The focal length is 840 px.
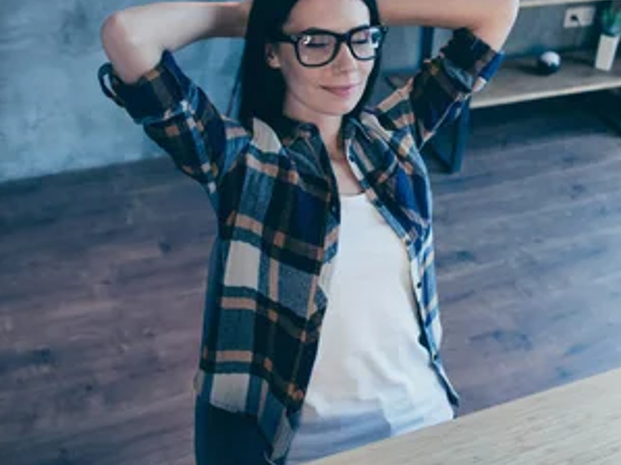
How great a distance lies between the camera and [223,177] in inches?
54.6

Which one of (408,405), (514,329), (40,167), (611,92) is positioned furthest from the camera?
(611,92)

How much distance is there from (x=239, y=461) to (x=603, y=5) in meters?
3.09

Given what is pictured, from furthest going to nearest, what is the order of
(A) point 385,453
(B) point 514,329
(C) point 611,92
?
(C) point 611,92 > (B) point 514,329 > (A) point 385,453

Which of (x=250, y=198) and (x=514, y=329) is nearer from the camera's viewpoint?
(x=250, y=198)

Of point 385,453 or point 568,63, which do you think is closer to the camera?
point 385,453

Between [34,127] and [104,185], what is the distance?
0.33m

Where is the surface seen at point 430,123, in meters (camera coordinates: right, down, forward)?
(0.23, -0.21, 1.57)

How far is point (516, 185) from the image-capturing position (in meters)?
3.36

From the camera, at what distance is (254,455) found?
154cm

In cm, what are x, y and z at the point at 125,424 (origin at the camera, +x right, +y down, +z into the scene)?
(-50, 52, 236)

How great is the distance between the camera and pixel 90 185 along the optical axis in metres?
3.30

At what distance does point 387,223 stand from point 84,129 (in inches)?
84.9

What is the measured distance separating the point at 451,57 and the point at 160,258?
163 cm

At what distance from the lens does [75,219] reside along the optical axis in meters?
3.12

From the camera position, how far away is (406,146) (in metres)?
1.50

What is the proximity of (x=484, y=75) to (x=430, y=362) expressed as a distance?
556 millimetres

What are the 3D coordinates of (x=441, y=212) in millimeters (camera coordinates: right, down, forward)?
(502, -76, 3182)

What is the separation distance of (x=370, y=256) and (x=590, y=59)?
2801 mm

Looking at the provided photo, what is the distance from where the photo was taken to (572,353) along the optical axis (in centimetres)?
259

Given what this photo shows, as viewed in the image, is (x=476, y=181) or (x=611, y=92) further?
(x=611, y=92)

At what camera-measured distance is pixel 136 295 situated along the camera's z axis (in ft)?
9.13

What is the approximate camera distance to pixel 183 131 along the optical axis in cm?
132
